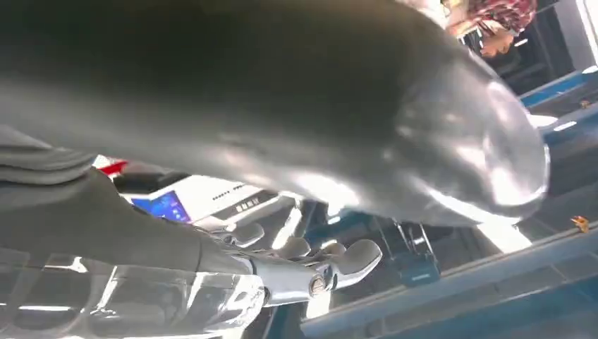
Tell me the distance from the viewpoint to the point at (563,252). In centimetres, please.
198.4 cm.
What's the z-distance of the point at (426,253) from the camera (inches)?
81.7 in.
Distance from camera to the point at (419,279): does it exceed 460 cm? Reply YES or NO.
NO.
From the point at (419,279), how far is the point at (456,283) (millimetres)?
332 mm.
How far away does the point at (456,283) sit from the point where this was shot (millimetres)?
2172 mm.
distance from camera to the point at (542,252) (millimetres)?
2012 mm.
